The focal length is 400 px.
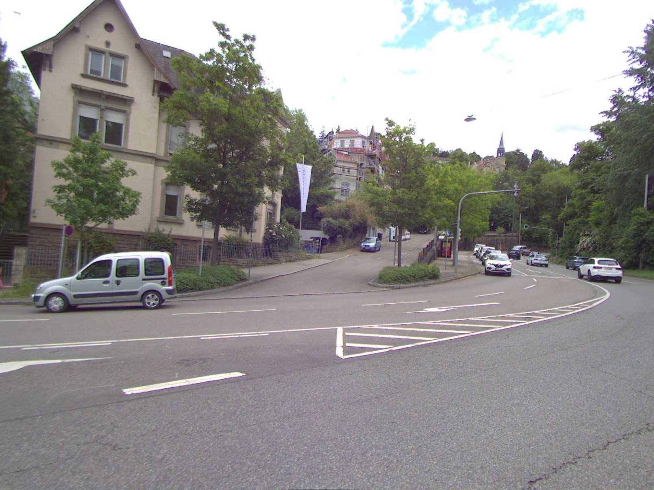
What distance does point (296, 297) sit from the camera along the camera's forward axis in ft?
48.6

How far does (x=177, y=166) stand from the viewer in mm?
18076

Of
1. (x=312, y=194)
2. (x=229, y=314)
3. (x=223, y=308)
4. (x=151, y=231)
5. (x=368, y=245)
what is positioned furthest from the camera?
(x=312, y=194)

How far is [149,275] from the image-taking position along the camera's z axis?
492 inches

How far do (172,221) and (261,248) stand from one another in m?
6.76

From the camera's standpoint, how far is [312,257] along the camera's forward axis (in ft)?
105

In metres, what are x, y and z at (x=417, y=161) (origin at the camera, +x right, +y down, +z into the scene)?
(5.35, -4.72, 23.86)

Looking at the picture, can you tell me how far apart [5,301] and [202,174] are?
337 inches

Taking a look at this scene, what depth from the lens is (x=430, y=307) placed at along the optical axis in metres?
11.8

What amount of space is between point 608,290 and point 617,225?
29.5m

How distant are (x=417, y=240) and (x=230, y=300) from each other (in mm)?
47801

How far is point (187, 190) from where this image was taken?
82.7ft

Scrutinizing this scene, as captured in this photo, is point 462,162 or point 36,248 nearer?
point 36,248

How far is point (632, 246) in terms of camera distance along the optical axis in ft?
130

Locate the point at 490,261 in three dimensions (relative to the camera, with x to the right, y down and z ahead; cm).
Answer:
(1222, 118, 3031)

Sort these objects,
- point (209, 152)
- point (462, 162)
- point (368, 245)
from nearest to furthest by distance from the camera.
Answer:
point (209, 152), point (462, 162), point (368, 245)

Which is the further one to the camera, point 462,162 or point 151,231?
point 462,162

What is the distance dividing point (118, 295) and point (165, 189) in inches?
551

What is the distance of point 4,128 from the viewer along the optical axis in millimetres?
19749

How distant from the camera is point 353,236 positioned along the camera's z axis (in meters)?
46.7

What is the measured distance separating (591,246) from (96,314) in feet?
197

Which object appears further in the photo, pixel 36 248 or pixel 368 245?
pixel 368 245

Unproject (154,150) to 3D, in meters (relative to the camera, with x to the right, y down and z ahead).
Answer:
(-10.46, -5.54, 24.27)
